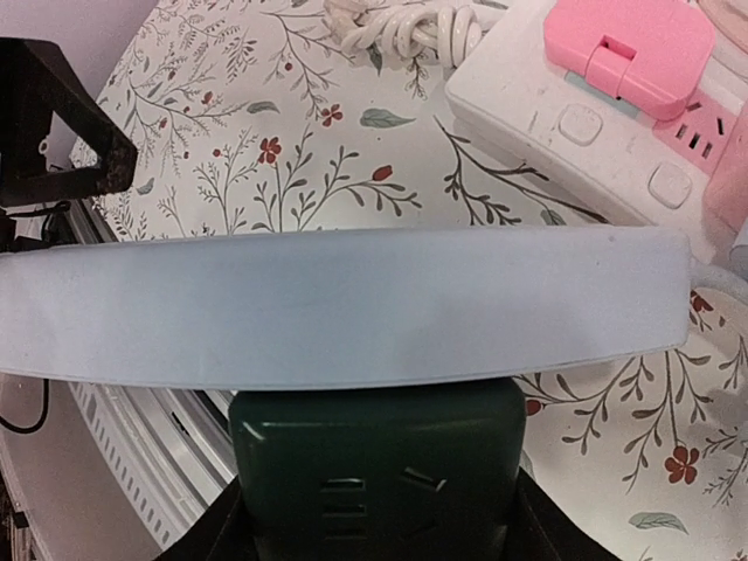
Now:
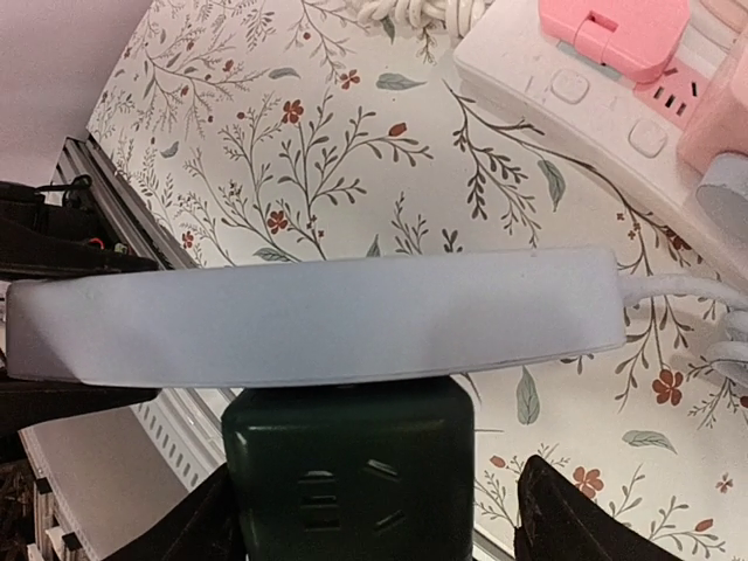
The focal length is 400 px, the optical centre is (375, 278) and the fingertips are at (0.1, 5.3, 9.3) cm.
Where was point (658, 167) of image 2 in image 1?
[682, 220]
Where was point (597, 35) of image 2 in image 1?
[613, 64]
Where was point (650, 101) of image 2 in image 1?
[672, 141]
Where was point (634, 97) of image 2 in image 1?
[653, 137]
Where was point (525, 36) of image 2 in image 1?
[528, 67]
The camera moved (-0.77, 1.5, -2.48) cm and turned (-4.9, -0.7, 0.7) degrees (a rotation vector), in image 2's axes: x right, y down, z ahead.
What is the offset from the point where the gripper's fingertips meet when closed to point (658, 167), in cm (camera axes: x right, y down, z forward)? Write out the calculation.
In image 1: (682, 220)
Lens distortion: large, but it mostly cancels out here
Without the rotation = (682, 220) rotated by (4.9, 0.7, -0.7) degrees = (694, 180)
Disparity in x = 694 - 658 = 36 px
Pixels from centre = 694 - 375 = 319 px
Depth = (focal length · move right - pixels from centre · move ahead) / disparity = (400 · (-0.77) - 319 · (-2.48)) / 36 = (-308 - (-791.12)) / 36 = 483.12 / 36 = 13.4 cm
Right of the camera ≈ 11.9 cm
Down from the camera ≈ -4.7 cm
Offset = (right, down, depth) - fingertips = (11.9, -4.7, 13.4) - (0.1, 5.3, 9.3) = (11.8, -10.0, 4.1) cm
Between the fingers? no
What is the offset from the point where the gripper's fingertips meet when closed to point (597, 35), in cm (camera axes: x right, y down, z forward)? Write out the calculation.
In image 1: (613, 64)
Lens distortion: too large to triangulate
Depth ≈ 13.1 cm
Right of the camera ≈ 9.5 cm
Down from the camera ≈ -10.4 cm
Offset = (right, down, depth) - fingertips = (9.5, -10.4, 13.1) - (0.1, 5.3, 9.3) = (9.4, -15.7, 3.8) cm
Between the fingers? no
